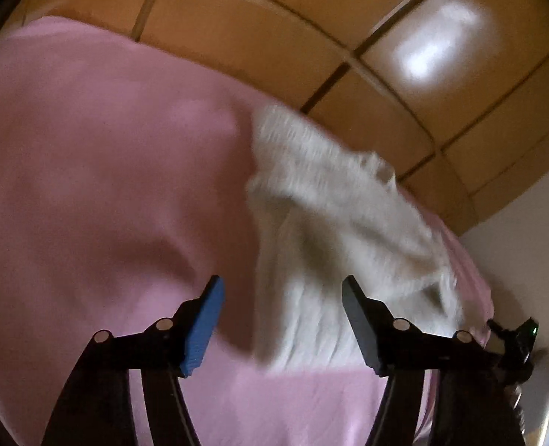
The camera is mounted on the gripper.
The pink bedsheet at pixel (98,183) is how far from the camera?
Answer:
Looks like 129 mm.
The point at (201,232) is how far from the camera?
Answer:
Looks like 165 mm.
The point at (355,103) is how far from the camera?
Answer:
Looks like 431 mm.
The point at (412,71) is how far from the camera?
Answer:
Looks like 347 mm.
